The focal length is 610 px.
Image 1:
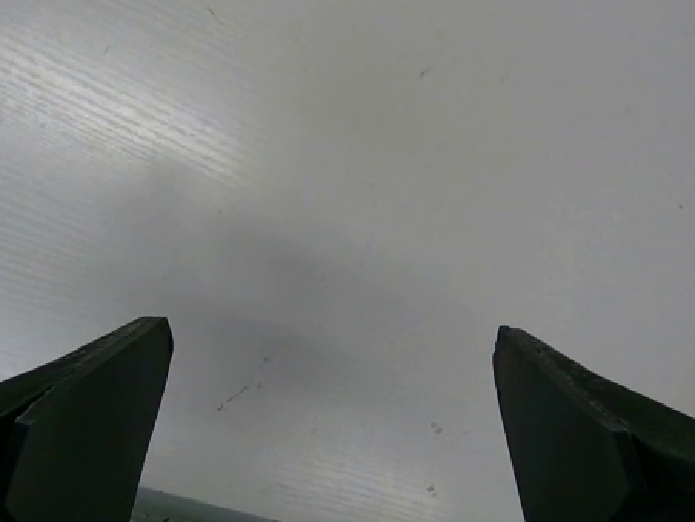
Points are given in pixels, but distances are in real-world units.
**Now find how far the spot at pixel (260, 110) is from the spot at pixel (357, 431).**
about 0.192 meters

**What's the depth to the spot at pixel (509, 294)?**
about 0.375 meters

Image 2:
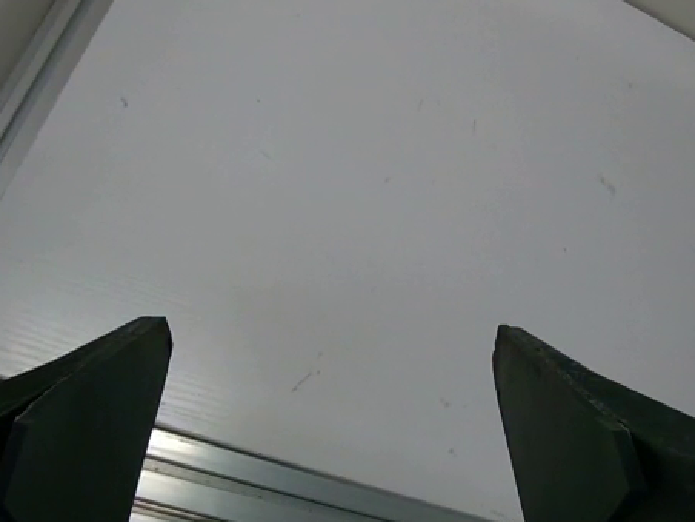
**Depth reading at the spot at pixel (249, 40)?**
about 0.577 meters

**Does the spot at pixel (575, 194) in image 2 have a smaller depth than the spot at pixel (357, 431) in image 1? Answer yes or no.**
no

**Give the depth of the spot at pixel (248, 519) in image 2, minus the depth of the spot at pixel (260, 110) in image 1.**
0.124 meters

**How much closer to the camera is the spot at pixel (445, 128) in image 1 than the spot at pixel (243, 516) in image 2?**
0.093 meters

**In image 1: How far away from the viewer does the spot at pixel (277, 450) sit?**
about 0.345 meters

